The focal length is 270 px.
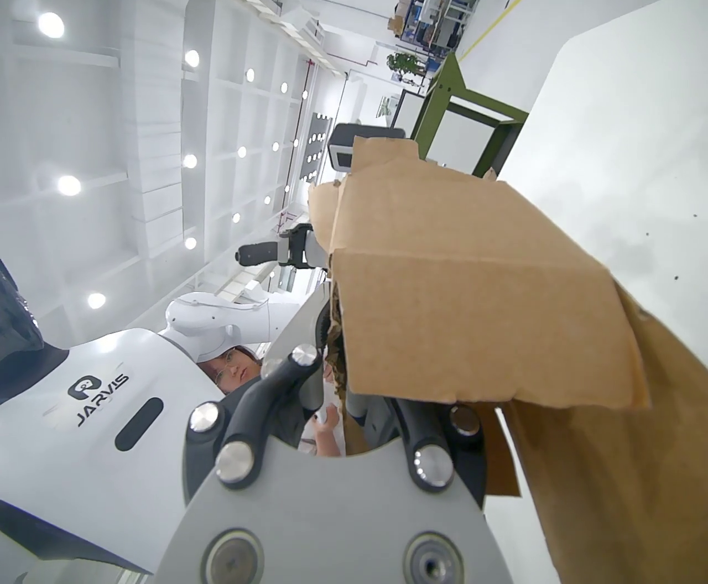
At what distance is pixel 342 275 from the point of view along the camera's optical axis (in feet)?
0.230

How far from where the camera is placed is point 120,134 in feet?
10.585

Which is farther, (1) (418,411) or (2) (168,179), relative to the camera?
(2) (168,179)

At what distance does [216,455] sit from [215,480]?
0.011 meters

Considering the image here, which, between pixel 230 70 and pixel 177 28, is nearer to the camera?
pixel 177 28

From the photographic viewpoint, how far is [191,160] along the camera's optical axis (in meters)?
4.223

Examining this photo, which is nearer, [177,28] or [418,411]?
[418,411]

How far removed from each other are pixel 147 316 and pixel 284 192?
4327 millimetres

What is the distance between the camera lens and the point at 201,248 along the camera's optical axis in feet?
16.101

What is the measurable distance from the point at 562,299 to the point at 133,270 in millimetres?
4970

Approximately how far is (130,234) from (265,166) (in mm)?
3145

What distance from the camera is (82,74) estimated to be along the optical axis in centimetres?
257.9

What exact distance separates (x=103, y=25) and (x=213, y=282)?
404.2 centimetres

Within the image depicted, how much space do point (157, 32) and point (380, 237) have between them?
484.8 centimetres

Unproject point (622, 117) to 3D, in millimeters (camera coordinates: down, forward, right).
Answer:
(-190, 267, 316)

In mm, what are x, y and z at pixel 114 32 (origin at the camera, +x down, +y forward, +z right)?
(-2875, 2658, -2655)

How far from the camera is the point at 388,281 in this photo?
70mm

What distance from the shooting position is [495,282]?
68 mm

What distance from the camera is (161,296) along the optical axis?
4435 millimetres

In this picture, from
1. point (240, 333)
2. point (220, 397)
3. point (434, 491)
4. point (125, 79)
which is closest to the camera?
point (434, 491)

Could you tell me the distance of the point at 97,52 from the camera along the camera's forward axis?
2584mm

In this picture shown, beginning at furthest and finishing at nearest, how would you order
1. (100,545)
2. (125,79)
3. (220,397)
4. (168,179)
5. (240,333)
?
(168,179) → (125,79) → (240,333) → (220,397) → (100,545)

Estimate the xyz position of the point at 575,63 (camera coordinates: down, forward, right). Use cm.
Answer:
(-34.5, 36.9, 36.0)
